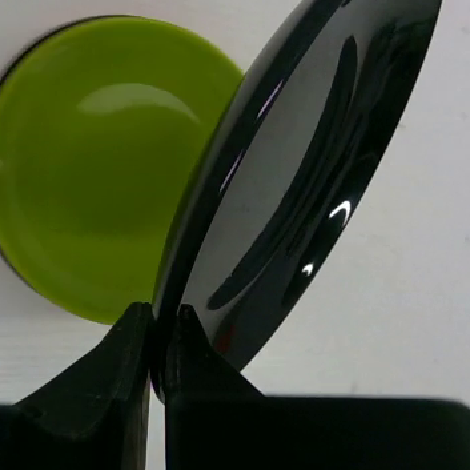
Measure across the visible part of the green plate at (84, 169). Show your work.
Actual span ≈ 14.0 cm
Opposite edges: (34, 287), (144, 19)
Span in pixels = sqrt((144 - 34)^2 + (287 - 19)^2) = 290 px
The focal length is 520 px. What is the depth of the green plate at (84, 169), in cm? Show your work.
Distance = focal length * actual span / span in pixels = 520 * 14.0 / 290 = 25.1 cm
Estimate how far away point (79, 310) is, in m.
0.265
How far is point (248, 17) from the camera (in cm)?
29.4
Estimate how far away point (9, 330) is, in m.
0.277
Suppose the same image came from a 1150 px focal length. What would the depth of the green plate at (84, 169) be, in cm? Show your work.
Distance = focal length * actual span / span in pixels = 1150 * 14.0 / 290 = 55.5 cm
